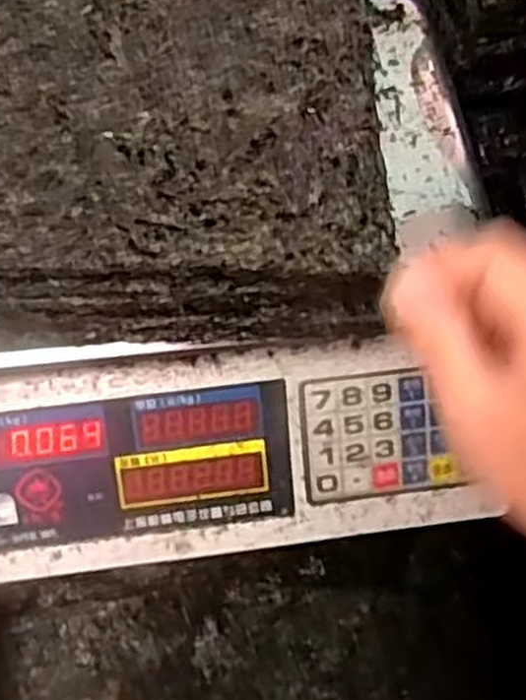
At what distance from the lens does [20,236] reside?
0.328 m

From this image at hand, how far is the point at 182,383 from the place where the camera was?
422 mm

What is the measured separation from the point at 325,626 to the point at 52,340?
1.035ft

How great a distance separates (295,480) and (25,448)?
0.152 meters

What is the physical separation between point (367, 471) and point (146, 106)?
9.26 inches

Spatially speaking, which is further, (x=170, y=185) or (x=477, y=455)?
(x=170, y=185)

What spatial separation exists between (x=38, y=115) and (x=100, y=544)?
0.237 meters

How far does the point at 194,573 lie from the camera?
0.571 m

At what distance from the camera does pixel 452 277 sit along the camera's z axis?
0.273 m

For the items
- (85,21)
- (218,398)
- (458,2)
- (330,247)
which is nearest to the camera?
(330,247)

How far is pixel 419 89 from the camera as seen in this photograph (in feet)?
1.529

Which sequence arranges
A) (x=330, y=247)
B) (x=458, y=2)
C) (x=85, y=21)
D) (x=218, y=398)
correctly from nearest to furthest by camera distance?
(x=330, y=247) < (x=85, y=21) < (x=218, y=398) < (x=458, y=2)

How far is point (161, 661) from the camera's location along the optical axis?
0.535 meters

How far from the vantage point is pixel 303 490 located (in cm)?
44.7

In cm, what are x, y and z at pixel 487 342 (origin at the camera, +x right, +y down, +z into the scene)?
(7.7, -0.3, 27.1)

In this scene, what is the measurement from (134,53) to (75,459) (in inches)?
8.58

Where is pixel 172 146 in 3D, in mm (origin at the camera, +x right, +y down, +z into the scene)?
(-42, -94, 351)

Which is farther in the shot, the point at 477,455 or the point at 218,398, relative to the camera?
the point at 218,398

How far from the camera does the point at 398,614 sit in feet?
1.904

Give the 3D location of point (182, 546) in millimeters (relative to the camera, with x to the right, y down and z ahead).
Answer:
(-46, 112, 446)

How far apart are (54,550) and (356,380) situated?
19.4 cm

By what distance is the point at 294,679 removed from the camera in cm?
56.0

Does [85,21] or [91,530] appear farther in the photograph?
[91,530]
